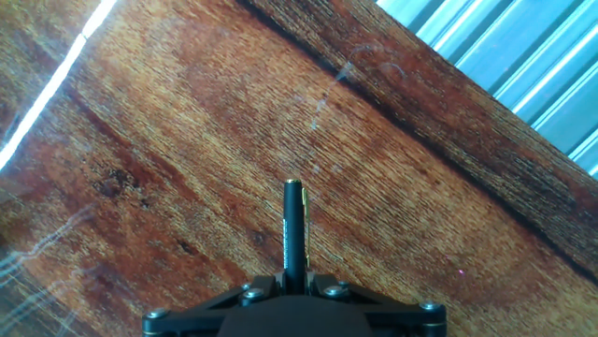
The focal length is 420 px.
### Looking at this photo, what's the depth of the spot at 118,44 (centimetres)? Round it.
36

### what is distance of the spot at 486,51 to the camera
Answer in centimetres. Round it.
32

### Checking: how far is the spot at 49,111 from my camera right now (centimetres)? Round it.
38

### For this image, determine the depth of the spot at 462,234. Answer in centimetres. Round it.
36

